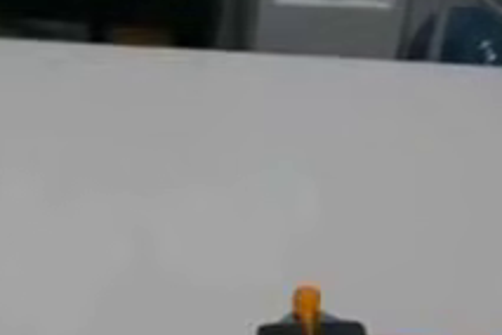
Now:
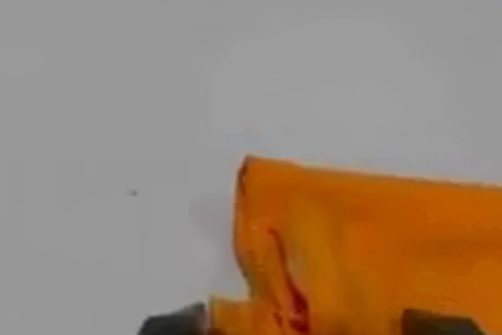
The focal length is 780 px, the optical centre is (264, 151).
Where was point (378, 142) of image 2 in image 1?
out of view
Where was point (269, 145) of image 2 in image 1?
out of view
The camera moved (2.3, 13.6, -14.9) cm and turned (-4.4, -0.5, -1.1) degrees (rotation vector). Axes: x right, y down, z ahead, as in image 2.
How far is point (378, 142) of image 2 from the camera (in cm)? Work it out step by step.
Same point in image 1: out of view, so can't triangulate
Depth ~ 31.9 cm
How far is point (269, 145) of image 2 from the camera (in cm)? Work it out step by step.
Same point in image 1: out of view, so can't triangulate
Depth ~ 30.9 cm
